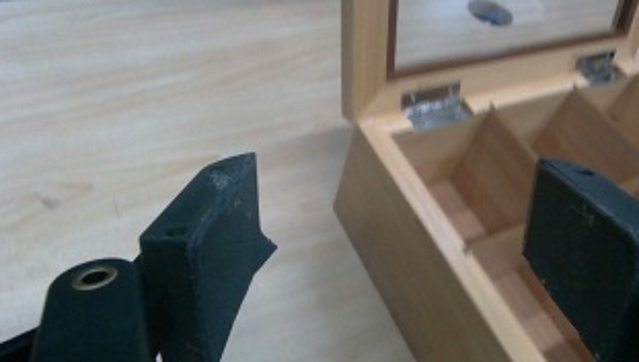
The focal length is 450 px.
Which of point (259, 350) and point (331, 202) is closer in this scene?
point (259, 350)

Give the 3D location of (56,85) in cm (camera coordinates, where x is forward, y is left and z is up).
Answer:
(30.7, 17.4, 6.4)

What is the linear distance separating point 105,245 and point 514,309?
222 millimetres

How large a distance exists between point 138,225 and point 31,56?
0.541 feet

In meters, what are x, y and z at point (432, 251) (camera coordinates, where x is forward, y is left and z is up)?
(0.184, -0.047, -0.030)

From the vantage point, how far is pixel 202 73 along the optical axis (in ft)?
1.095

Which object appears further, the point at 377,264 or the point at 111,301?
the point at 377,264

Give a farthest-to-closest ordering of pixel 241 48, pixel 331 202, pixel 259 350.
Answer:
1. pixel 241 48
2. pixel 331 202
3. pixel 259 350

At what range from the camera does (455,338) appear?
18.4 centimetres

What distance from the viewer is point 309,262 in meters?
0.249

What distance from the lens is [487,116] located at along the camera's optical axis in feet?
0.786

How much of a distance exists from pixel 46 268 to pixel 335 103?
0.671ft

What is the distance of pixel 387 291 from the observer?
232 mm

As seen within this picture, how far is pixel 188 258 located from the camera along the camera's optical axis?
72 millimetres

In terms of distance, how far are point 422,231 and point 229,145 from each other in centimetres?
15.4

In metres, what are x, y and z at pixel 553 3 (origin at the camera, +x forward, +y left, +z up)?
(0.252, -0.139, 0.106)

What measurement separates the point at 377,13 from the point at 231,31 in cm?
20.5

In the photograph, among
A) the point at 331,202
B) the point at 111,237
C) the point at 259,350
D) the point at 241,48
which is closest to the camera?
the point at 259,350

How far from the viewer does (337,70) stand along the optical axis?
1.167 feet

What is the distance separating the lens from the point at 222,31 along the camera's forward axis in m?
0.367

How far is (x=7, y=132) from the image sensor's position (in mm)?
279

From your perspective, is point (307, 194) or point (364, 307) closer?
point (364, 307)
